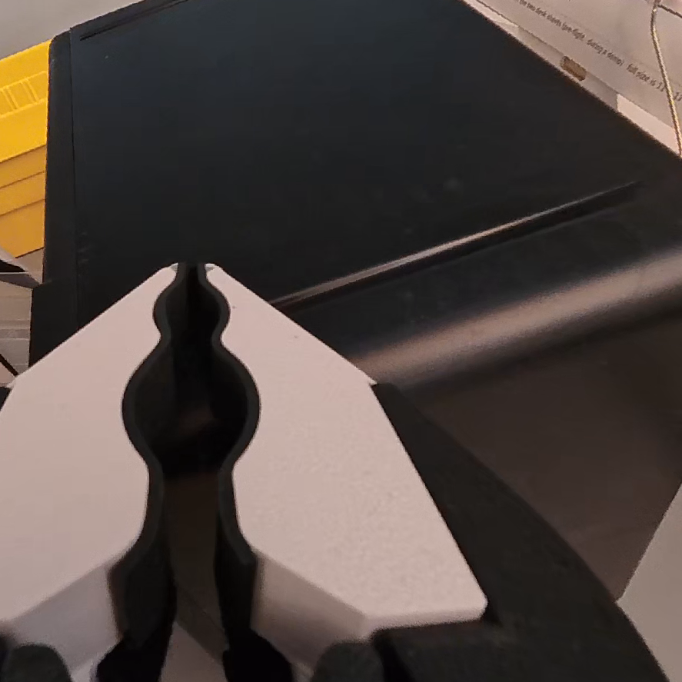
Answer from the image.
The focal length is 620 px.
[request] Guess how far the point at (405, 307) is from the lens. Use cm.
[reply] About 14.1 cm.
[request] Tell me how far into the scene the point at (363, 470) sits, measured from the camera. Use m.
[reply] Approximately 0.084 m.
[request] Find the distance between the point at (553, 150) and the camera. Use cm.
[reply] I'd say 16.6 cm.
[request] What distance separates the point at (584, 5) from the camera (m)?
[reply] 0.314 m, roughly.
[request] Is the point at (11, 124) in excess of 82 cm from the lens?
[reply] no
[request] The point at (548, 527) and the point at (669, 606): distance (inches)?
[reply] Roughly 10.4 in in a straight line.
